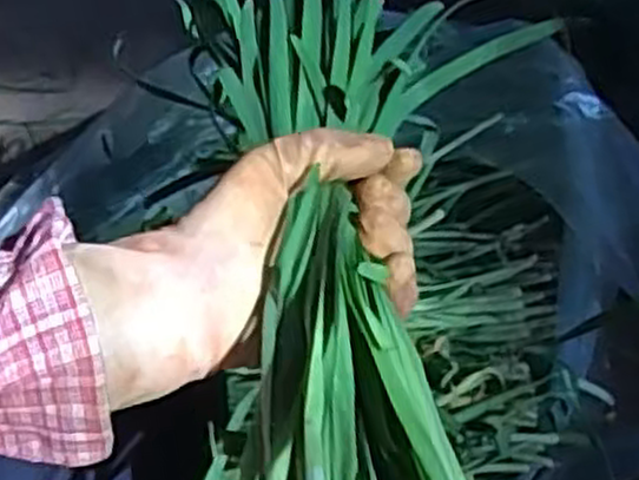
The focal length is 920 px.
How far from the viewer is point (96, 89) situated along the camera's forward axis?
1.142 meters

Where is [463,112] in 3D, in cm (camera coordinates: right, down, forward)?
(11.2, -9.9, 74.4)

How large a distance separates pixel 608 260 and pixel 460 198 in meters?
0.134

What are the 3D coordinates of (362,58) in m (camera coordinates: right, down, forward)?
(0.020, -0.087, 0.455)

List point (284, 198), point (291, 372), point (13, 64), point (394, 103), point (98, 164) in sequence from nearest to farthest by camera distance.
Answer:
1. point (291, 372)
2. point (284, 198)
3. point (394, 103)
4. point (98, 164)
5. point (13, 64)

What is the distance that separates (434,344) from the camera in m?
0.643

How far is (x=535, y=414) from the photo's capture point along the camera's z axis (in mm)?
611

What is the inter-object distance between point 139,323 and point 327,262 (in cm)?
7.7

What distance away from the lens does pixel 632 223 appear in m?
0.659

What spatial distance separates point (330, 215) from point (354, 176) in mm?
25

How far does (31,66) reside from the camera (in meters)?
1.186

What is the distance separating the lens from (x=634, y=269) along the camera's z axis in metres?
0.661

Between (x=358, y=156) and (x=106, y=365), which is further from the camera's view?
(x=358, y=156)

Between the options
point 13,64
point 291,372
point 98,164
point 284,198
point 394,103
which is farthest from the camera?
point 13,64

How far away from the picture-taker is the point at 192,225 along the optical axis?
1.213 feet

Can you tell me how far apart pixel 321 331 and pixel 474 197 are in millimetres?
452

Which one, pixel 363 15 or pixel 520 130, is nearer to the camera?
pixel 363 15

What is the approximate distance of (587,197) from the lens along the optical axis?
2.201 ft

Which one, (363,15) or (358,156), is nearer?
(358,156)

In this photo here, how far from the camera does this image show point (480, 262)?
2.331ft

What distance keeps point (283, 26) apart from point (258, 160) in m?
0.108

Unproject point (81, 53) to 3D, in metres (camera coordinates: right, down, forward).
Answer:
(-0.306, -0.239, 1.177)
